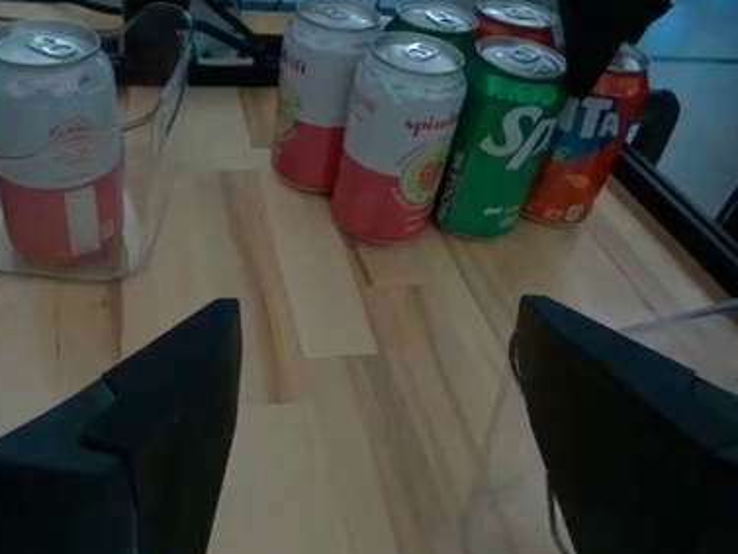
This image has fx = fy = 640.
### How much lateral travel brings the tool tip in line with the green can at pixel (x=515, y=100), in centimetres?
right: 10.9 cm

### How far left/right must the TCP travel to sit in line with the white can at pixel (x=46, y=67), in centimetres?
left: 13.1 cm

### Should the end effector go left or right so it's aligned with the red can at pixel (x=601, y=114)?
right

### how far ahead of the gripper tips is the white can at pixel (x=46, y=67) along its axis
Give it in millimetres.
202 mm

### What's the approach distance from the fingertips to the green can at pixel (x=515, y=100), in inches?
10.6 in

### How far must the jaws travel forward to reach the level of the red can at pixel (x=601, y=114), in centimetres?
29.7 cm

